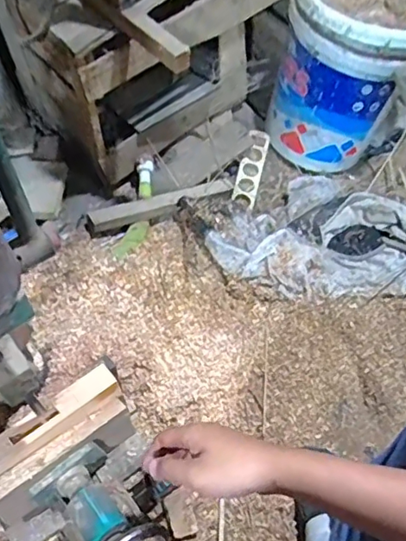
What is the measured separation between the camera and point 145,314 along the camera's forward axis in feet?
3.320

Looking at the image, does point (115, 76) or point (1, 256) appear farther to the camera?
point (115, 76)

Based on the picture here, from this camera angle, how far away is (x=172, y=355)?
0.917 metres

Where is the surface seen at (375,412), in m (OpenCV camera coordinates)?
(0.327, 0.270, 0.994)

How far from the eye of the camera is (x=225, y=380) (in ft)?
3.142

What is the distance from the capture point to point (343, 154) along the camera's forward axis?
4.234 ft

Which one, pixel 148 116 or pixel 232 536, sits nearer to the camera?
pixel 232 536

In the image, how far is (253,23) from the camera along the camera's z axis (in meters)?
1.466

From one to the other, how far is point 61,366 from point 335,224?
0.637 meters

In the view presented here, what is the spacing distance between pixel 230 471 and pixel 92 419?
26.3 centimetres

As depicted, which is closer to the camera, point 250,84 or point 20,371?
point 20,371

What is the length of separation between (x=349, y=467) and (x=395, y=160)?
104.2 centimetres

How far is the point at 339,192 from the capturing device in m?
1.224

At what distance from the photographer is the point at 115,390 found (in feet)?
2.304

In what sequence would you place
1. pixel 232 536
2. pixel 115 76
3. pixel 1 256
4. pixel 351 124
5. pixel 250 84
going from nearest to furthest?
pixel 1 256 < pixel 232 536 < pixel 115 76 < pixel 351 124 < pixel 250 84

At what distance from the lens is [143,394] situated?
849 mm

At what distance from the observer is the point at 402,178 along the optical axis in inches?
51.31

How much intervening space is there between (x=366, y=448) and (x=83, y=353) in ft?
1.793

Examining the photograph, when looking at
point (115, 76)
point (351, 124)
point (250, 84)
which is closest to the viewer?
point (115, 76)

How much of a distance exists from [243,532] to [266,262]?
513 millimetres

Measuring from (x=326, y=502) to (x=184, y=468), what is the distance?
134 mm

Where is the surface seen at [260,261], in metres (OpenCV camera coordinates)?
(0.114, -0.014, 1.086)

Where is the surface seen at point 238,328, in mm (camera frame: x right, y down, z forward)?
(69, 113, 1037)
